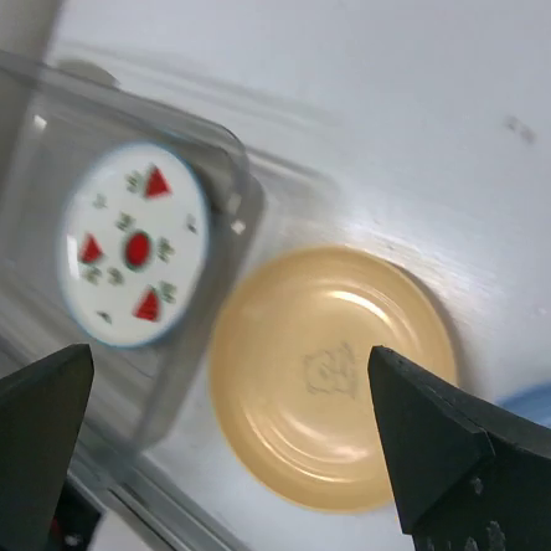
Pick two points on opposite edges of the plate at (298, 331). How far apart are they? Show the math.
Real size: about 19.8 cm
Opposite edges: (263, 483), (384, 261)
Apparent size = sqrt((384 - 263)^2 + (483 - 261)^2) = 253 px
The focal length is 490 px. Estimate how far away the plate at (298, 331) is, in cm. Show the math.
Depth = focal length * real size / apparent size = 490 * 19.8 / 253 = 38.3 cm
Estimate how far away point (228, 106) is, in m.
0.456
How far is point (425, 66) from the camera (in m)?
0.363
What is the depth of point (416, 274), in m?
0.358
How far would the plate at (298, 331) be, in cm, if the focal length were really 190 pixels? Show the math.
Depth = focal length * real size / apparent size = 190 * 19.8 / 253 = 14.9 cm
